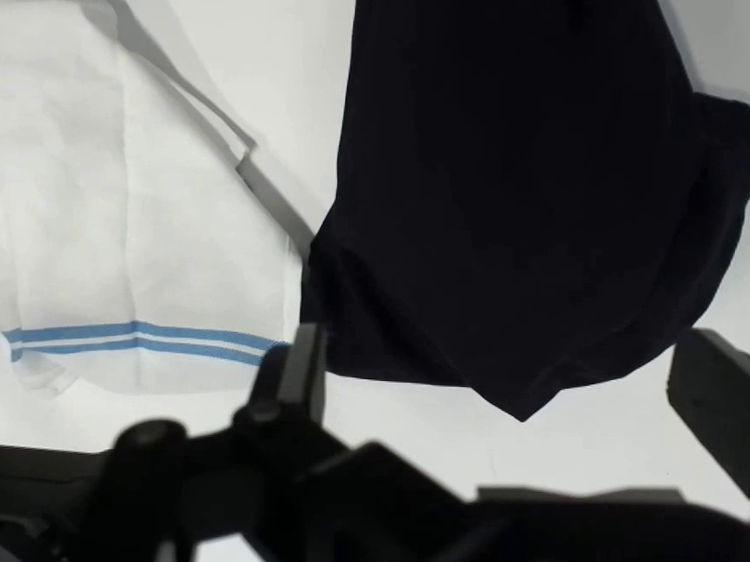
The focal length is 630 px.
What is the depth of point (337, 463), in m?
0.095
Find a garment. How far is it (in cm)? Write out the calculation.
Position in the image: (526, 238)
Edges: (338, 153), (742, 218)
Size in the image = √((742 − 338)² + (218 − 153)²) = 409 px
Actual size ≈ 22.7 cm
Depth = focal length × actual size / size in the image = 630 × 22.7 / 409 = 35.0 cm
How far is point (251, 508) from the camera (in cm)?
11.4
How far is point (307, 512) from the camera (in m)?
0.097
